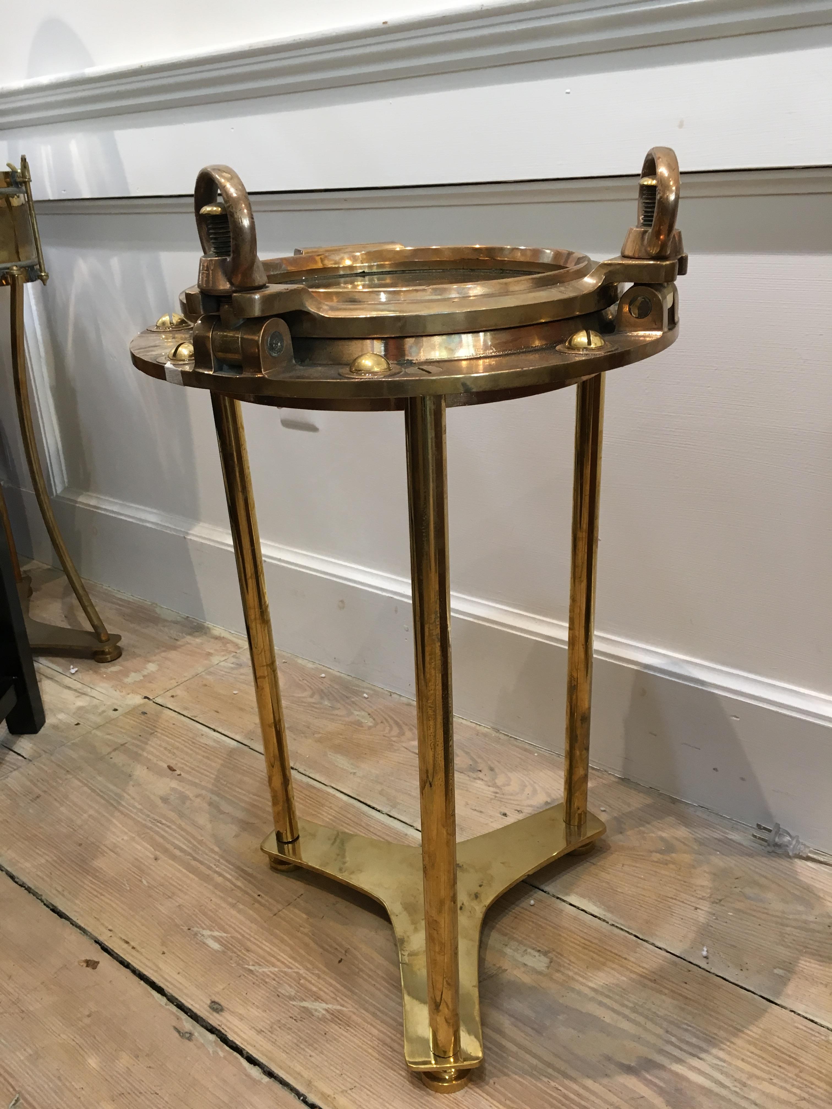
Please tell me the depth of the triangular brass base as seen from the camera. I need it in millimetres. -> 1194
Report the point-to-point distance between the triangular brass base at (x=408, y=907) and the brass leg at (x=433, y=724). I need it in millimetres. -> 288
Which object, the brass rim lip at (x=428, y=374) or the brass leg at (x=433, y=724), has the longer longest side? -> brass leg
